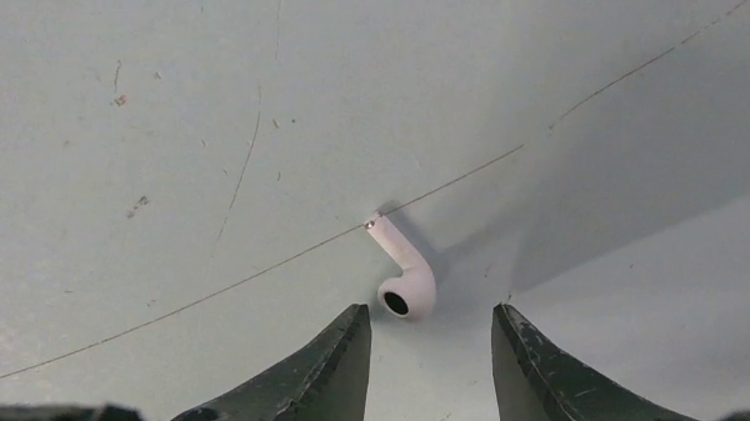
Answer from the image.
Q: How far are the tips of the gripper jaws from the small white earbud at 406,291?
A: 1 cm.
